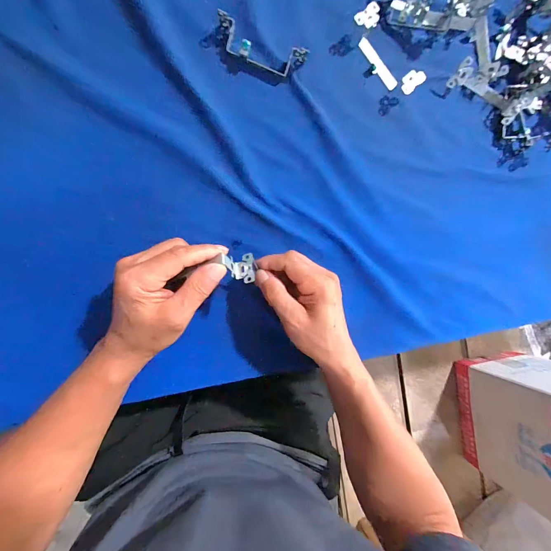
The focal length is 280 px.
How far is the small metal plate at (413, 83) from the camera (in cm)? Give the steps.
Endpoints: (401, 90), (423, 71)
Actual size ≈ 3.5 cm
Apparent size = √((423 − 401)² + (90 − 71)²) = 29 px
Depth = focal length × actual size ÷ apparent size = 280 × 3.5 ÷ 29 = 33.8 cm
